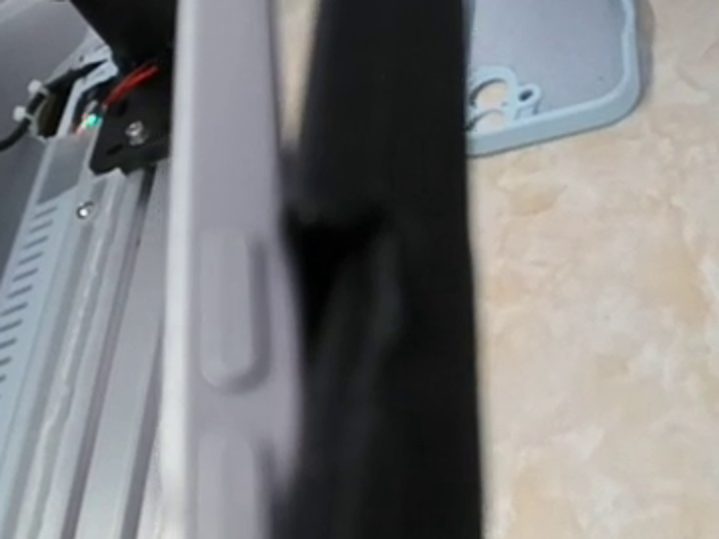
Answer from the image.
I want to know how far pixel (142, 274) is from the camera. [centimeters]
43.8 cm

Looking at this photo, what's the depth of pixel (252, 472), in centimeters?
4.9 cm

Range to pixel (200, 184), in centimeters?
6.2 cm

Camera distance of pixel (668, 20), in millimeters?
374 mm

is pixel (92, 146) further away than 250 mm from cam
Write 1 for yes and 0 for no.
1

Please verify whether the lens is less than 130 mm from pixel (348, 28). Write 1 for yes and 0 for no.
1

